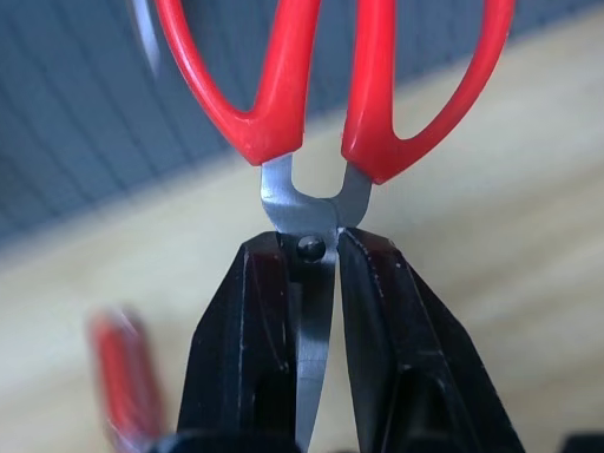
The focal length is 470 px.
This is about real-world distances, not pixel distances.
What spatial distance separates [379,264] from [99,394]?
0.686 ft

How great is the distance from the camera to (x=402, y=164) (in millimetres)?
104

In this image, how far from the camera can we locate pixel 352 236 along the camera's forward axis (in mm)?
97

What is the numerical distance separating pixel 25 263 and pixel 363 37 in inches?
11.47

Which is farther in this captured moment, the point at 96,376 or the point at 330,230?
the point at 96,376

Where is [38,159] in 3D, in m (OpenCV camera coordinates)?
(-0.161, -0.041, 0.271)

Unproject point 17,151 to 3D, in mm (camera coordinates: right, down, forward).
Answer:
(-169, -44, 262)

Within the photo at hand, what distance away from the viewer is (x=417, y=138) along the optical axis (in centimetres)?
10.5

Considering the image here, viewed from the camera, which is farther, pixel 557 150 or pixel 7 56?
pixel 557 150

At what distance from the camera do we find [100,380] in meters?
0.222

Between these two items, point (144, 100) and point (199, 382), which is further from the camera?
point (144, 100)

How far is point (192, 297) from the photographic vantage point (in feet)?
0.849

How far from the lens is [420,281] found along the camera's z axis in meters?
0.083

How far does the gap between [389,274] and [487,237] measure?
0.593ft

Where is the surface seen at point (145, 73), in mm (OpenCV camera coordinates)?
(-88, -86, 253)

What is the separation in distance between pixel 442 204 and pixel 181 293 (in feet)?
0.507

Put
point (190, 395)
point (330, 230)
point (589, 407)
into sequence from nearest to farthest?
point (190, 395), point (330, 230), point (589, 407)

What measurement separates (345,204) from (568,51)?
29.5 centimetres

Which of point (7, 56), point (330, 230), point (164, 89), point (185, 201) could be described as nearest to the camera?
point (330, 230)

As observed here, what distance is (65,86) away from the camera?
0.795ft

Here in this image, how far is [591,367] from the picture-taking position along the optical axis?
7.91 inches

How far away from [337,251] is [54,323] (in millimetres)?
231

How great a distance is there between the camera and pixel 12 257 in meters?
0.305
